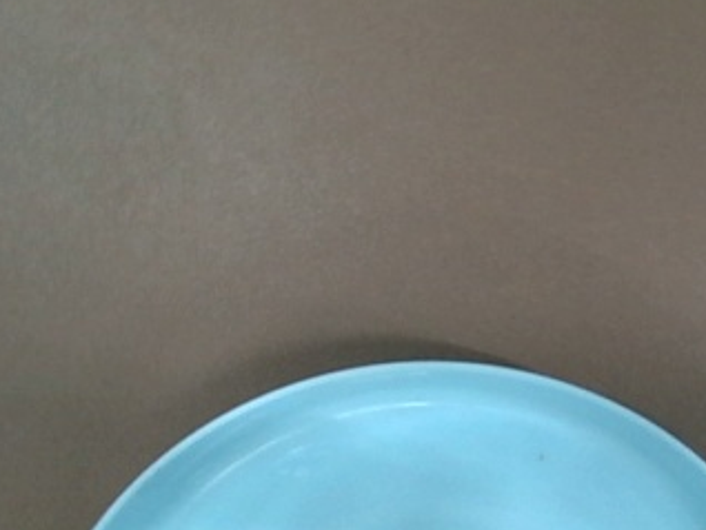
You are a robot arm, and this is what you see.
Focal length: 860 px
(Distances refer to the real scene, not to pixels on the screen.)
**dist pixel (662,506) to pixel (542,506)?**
about 2.9 centimeters

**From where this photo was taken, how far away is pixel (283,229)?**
about 21.1 centimeters

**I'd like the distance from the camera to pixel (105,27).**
about 21.5 centimeters

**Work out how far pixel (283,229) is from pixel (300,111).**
about 2.8 centimeters

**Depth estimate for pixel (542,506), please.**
about 20.0 centimeters

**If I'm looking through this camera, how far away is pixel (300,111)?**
about 21.0 centimeters

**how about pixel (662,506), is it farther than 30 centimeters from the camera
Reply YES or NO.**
NO

